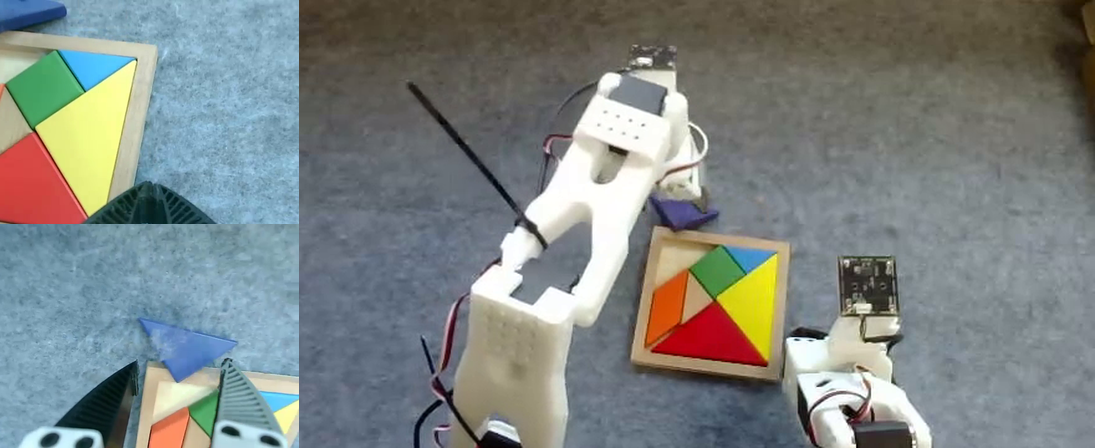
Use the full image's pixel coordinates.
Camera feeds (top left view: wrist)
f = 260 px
The green square near <43, 87> width? Report lengths in mm. Format: JSON
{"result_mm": 35}
